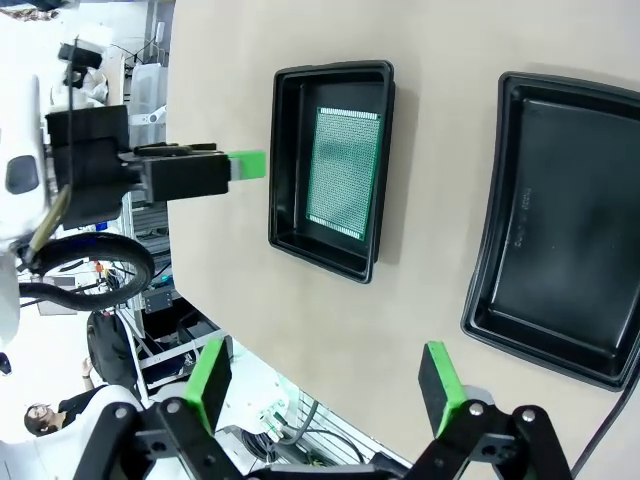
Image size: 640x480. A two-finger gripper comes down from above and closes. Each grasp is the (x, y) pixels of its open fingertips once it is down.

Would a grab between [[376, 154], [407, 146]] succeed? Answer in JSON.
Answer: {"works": true}

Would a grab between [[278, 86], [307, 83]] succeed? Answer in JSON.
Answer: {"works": false, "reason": "finger_hits_object"}

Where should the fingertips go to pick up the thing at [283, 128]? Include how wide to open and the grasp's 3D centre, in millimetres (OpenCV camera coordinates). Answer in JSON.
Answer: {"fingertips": [[363, 170], [414, 176]], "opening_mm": 52, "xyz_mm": [59, -66, 301]}

